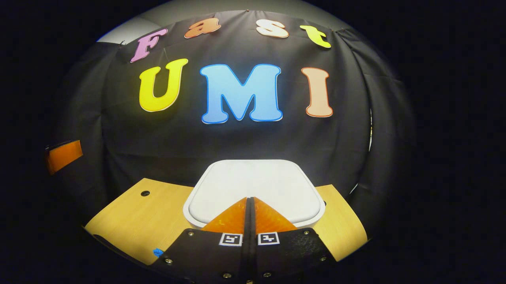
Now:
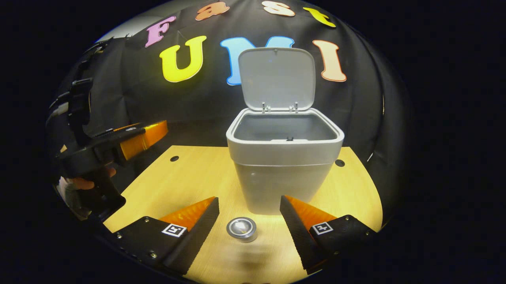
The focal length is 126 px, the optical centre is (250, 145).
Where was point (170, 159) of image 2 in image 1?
[141, 193]
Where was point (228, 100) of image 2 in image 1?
[203, 139]
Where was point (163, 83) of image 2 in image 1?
[138, 110]
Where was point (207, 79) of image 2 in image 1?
[182, 113]
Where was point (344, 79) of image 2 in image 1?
[330, 113]
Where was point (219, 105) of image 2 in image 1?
[192, 144]
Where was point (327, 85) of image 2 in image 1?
[311, 122]
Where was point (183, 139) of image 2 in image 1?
[156, 174]
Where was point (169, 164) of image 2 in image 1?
[140, 199]
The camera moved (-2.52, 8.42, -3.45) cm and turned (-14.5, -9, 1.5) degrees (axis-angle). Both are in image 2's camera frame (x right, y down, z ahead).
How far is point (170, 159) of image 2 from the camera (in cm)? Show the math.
In image 1: (141, 193)
Lens distortion: too large to triangulate
Depth by eye ≈ 55.9 cm
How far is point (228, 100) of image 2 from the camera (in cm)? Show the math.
In image 1: (203, 139)
Lens distortion: too large to triangulate
Depth by eye ≈ 54.0 cm
